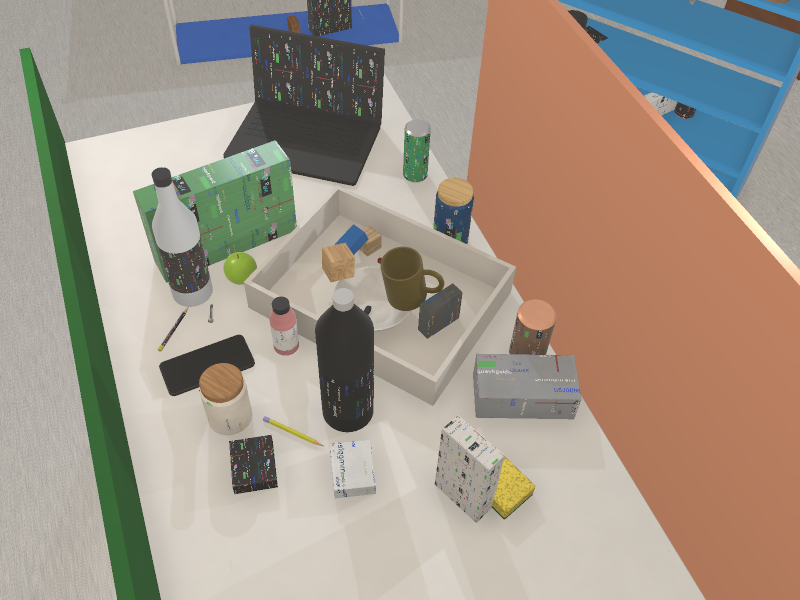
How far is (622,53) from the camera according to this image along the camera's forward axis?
2661 mm

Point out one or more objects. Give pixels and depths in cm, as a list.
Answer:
- can (416,150): 169.8 cm

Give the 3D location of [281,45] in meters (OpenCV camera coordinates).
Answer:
(-0.257, -0.552, 1.796)

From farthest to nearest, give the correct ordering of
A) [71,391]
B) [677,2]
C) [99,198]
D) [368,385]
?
[677,2], [71,391], [99,198], [368,385]

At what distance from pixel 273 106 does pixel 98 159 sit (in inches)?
15.87

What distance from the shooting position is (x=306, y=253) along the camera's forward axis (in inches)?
64.38

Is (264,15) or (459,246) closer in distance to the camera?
(459,246)

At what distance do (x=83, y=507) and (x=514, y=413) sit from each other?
48.13 inches

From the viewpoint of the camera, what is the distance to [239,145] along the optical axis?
1815 mm

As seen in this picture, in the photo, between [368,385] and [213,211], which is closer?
[368,385]

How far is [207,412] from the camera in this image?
1.338 metres

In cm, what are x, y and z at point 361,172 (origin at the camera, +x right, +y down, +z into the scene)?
(-8.3, -27.6, 178.9)

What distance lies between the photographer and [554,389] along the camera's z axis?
1379 millimetres

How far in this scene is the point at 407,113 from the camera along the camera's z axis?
1.917 m

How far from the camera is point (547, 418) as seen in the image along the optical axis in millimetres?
1417

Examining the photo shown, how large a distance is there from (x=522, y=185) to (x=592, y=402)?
566 mm

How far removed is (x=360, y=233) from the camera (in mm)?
1587

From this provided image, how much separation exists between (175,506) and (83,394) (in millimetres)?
261
